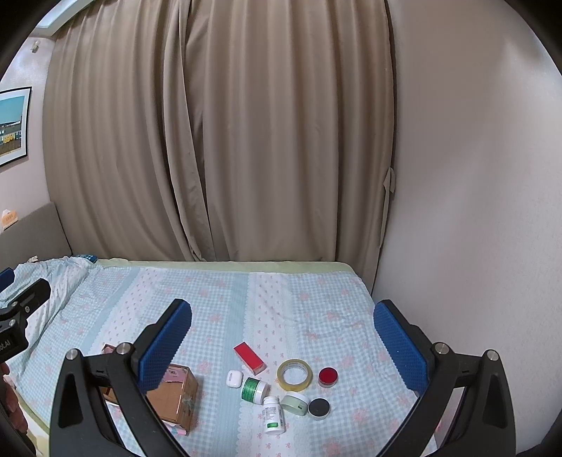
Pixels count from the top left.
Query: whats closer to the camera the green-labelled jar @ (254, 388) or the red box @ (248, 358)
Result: That's the green-labelled jar.
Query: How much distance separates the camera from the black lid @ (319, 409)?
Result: About 393 millimeters.
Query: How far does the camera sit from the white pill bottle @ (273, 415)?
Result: 384 millimeters.
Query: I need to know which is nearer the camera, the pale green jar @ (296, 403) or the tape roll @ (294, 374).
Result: The pale green jar is nearer.
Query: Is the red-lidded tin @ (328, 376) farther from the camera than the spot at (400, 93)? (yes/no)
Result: No
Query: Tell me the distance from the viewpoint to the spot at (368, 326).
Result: 659 millimeters from the camera.
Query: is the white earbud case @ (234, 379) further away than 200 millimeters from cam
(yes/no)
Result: Yes
